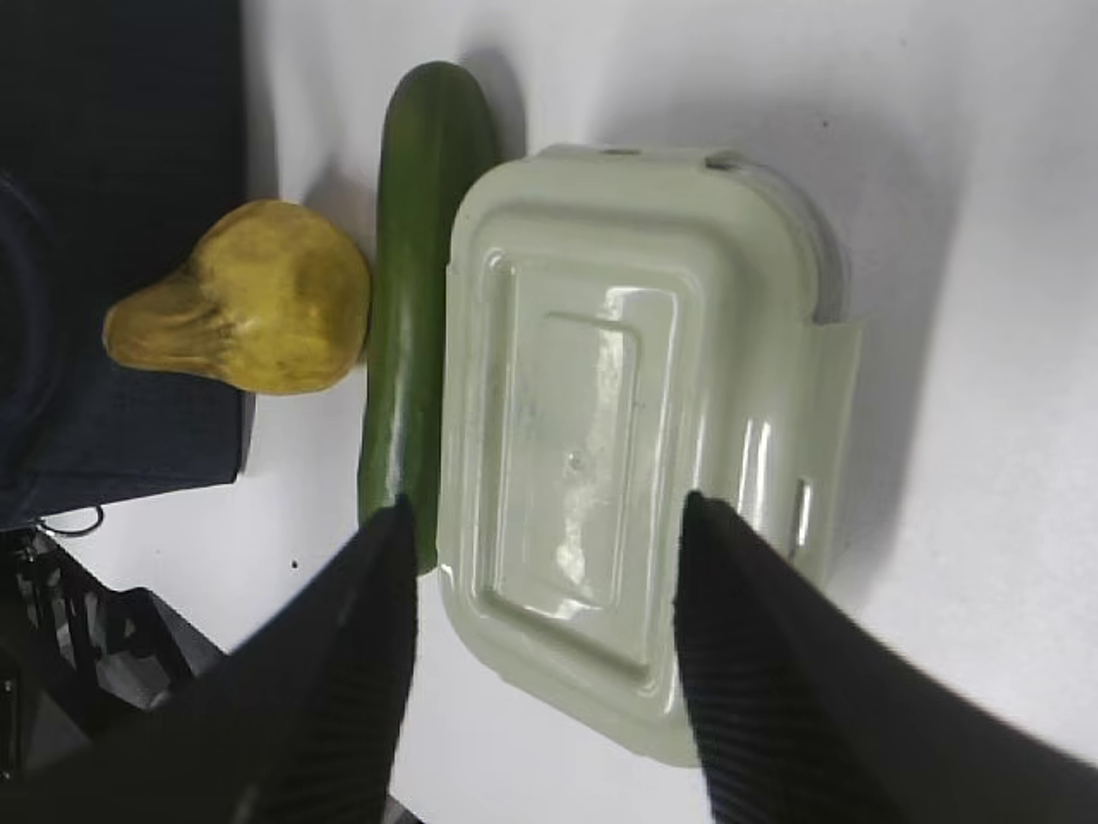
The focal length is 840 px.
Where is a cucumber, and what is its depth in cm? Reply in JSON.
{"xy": [440, 145], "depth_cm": 25.7}
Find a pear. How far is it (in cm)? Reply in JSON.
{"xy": [265, 309], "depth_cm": 29.3}
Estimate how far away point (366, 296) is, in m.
0.32
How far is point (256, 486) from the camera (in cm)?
41.4
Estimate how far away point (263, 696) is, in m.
0.07
